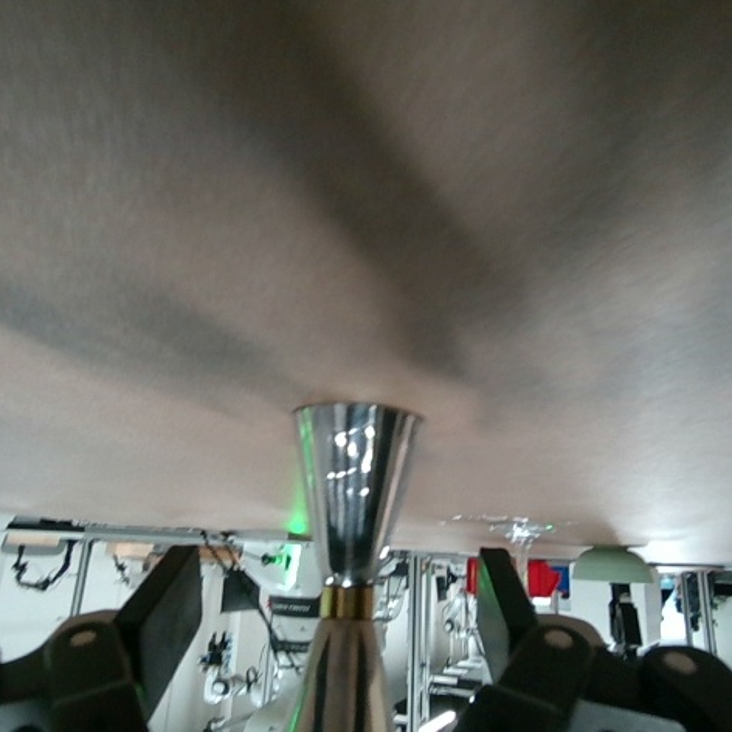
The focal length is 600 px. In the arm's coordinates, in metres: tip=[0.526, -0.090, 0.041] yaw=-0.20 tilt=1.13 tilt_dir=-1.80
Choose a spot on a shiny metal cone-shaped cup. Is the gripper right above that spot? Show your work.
Shiny metal cone-shaped cup: at (355, 444)
Spot straight below the gripper: (337, 593)
Error right in the image ≈ 0.004 m
Error up in the image ≈ 0.011 m
Image right, in the arm's axes = (cos(yaw), sin(yaw)) = (cos(-0.20), sin(-0.20)) = (0.980, -0.199)
Image up, in the arm's axes = (-sin(yaw), cos(yaw)) = (0.199, 0.980)
Move = error right × image right + error up × image up = 0.004 × (0.980, -0.199) + 0.011 × (0.199, 0.980) = (0.006, 0.010) m
Target = tip + move = (0.526, -0.090) + (0.006, 0.010) = (0.532, -0.080) m
Distance to move = √(0.006² + 0.010²) = 0.012 m
Lined up (within 0.02 m)? 0.012 < 0.02, so yes
